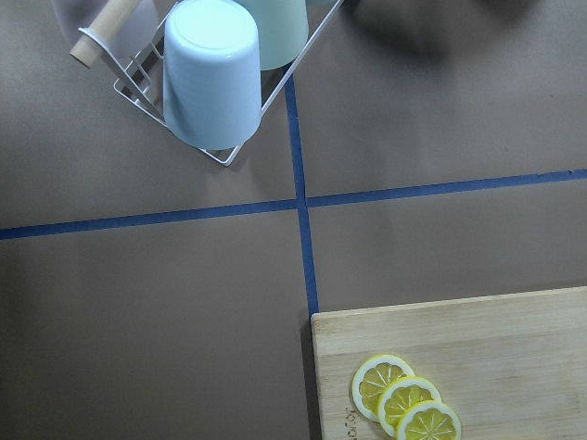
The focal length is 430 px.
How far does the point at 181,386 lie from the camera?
392 millimetres

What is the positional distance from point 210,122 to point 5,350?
0.294 m

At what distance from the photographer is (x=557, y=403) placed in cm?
38.5

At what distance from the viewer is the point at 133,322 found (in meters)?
0.396

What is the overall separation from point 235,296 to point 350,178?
15.6 centimetres

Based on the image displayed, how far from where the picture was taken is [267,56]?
31.9 centimetres

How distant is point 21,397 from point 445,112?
477 millimetres

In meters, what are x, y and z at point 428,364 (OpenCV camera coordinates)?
(0.121, 0.129, 0.385)

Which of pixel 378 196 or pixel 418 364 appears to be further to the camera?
pixel 378 196

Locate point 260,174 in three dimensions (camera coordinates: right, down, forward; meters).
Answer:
(-0.032, -0.043, 0.413)

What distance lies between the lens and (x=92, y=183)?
0.407 metres

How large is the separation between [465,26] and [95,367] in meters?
0.482

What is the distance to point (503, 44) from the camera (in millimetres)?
428

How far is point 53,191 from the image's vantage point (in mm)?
406

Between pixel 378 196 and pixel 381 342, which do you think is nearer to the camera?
pixel 381 342

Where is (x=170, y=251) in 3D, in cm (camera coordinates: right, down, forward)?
(-11.5, 3.0, 40.3)

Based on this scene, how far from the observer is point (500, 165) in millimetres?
418

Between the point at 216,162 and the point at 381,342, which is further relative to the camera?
the point at 216,162

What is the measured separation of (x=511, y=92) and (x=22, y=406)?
1.794ft

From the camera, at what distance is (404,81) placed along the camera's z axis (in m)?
0.423

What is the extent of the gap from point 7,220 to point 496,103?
48.0 centimetres
